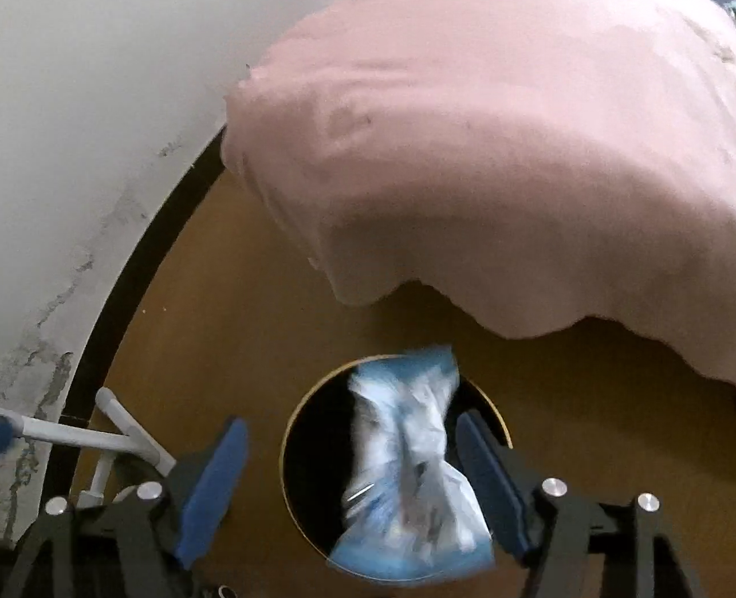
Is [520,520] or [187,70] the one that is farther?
[187,70]

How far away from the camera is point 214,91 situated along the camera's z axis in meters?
0.84

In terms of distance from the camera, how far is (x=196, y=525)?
6.3 cm

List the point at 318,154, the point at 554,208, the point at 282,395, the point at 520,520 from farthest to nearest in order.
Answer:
the point at 282,395 → the point at 318,154 → the point at 554,208 → the point at 520,520

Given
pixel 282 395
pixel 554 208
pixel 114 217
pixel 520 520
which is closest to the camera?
pixel 520 520

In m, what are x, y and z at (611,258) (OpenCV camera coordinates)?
(0.184, -0.035, 0.217)

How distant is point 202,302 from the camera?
0.76 meters

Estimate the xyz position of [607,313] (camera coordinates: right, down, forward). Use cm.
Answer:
(24.6, 0.9, 30.0)

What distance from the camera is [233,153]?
374 mm

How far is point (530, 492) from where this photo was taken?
0.234ft

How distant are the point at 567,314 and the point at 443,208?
0.18 m

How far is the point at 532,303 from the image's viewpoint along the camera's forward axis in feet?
0.99

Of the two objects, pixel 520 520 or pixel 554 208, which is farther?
pixel 554 208

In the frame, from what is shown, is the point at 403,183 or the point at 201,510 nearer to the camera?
the point at 201,510

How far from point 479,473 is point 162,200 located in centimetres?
100.0

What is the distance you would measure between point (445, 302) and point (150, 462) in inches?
28.53

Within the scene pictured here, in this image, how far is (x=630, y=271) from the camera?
0.22m

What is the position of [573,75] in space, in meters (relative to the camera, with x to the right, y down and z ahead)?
(0.211, -0.234, 0.260)

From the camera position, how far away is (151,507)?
5.8 centimetres

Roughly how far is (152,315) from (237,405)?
383mm

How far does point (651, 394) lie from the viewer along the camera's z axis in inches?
17.78

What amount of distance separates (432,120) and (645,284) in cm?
21.8

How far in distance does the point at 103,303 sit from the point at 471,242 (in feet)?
2.95
